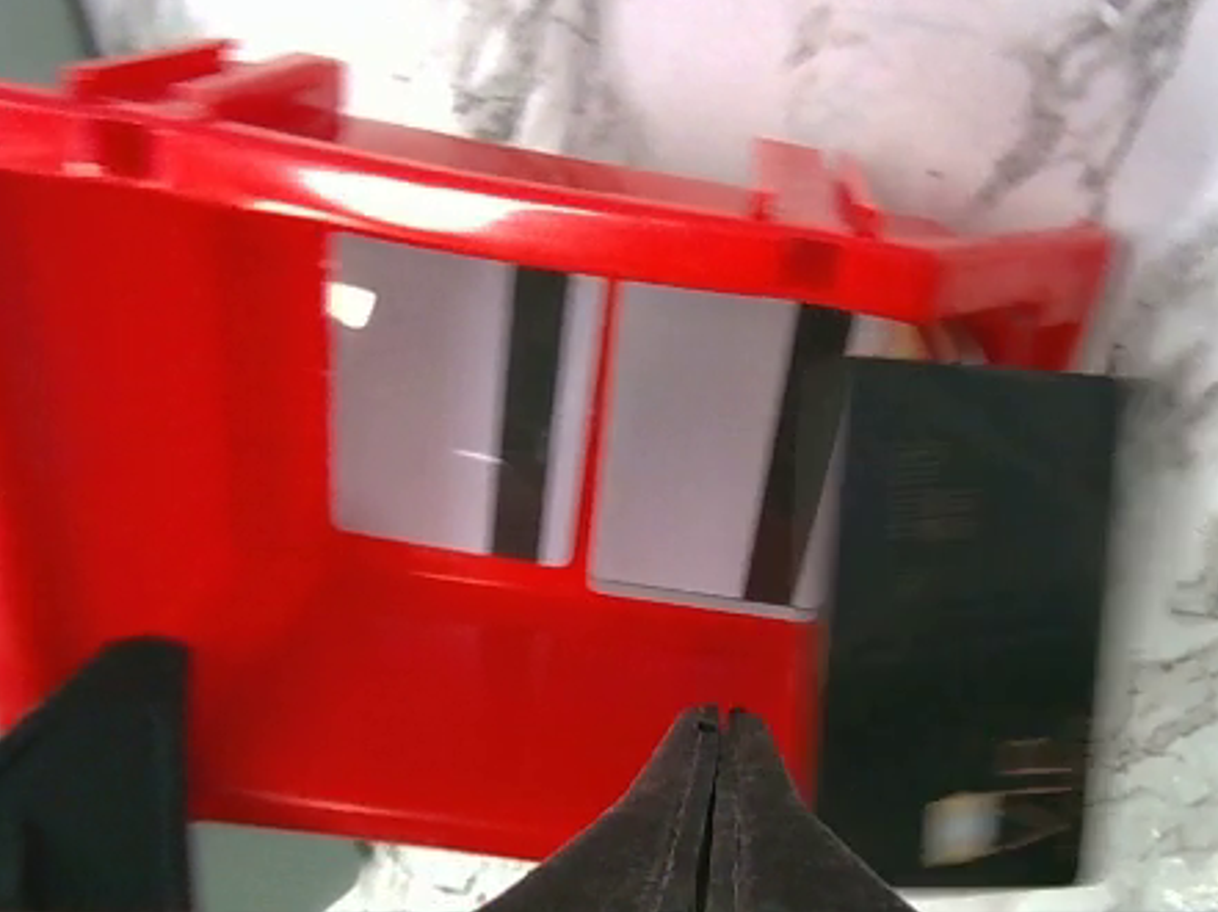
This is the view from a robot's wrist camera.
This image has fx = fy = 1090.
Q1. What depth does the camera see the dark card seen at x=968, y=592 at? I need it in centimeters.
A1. approx. 17.1 cm

